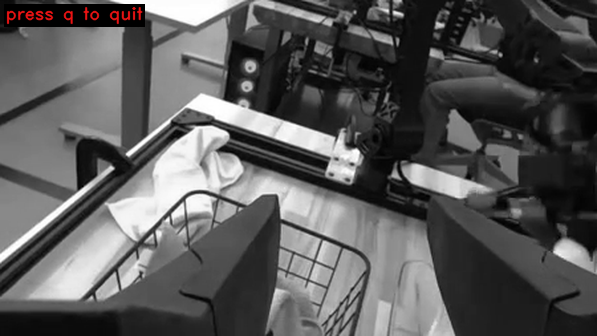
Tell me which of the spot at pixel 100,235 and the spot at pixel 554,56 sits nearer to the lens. spot at pixel 554,56
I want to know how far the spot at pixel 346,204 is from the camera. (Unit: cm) 73.7
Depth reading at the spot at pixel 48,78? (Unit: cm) 256.1
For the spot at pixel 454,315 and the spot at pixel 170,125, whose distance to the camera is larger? spot at pixel 170,125
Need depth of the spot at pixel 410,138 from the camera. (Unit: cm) 68.0
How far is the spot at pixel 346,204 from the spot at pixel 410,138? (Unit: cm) 15.7
